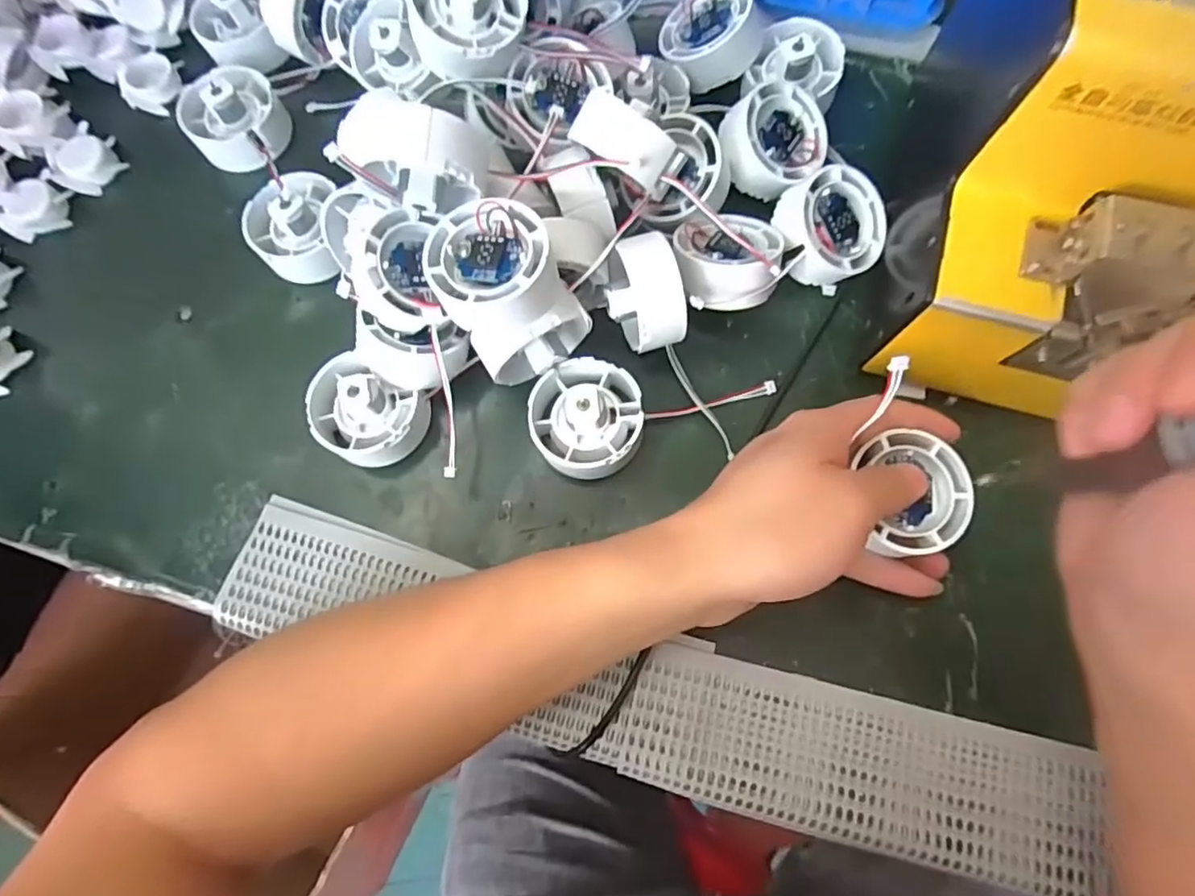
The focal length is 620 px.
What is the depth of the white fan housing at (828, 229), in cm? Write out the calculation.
Opposite edges: (789, 273), (885, 210)
Physical size ≈ 5.9 cm
Size in pixels = √((885 − 789)² + (273 − 210)²) = 115 px
Depth = focal length × physical size / size in pixels = 620 × 5.9 / 115 = 31.8 cm
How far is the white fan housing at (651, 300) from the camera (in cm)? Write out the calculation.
Opposite edges: (644, 233), (643, 353)
Physical size ≈ 5.9 cm
Size in pixels = √((644 − 643)² + (353 − 233)²) = 120 px
Depth = focal length × physical size / size in pixels = 620 × 5.9 / 120 = 30.5 cm
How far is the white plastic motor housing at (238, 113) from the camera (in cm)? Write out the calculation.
Opposite edges: (203, 74), (262, 168)
Physical size ≈ 6.4 cm
Size in pixels = √((262 − 203)² + (168 − 74)²) = 111 px
Depth = focal length × physical size / size in pixels = 620 × 6.4 / 111 = 35.7 cm
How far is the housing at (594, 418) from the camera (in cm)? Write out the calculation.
Opposite edges: (586, 356), (586, 480)
Physical size ≈ 6.0 cm
Size in pixels = 480 − 356 = 124 px
Depth = focal length × physical size / size in pixels = 620 × 6.0 / 124 = 30.0 cm
